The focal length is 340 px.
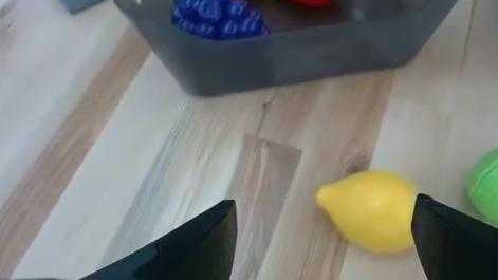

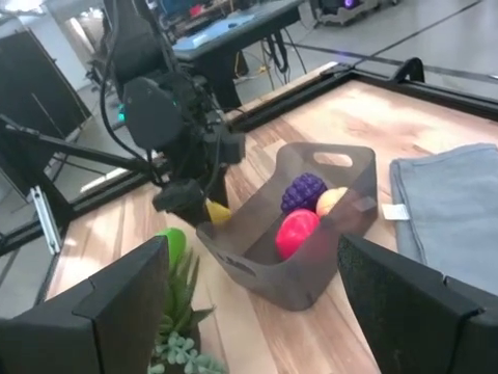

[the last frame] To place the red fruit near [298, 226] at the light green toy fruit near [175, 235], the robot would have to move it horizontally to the left in the image.
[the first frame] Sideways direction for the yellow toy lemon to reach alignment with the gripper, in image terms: left.
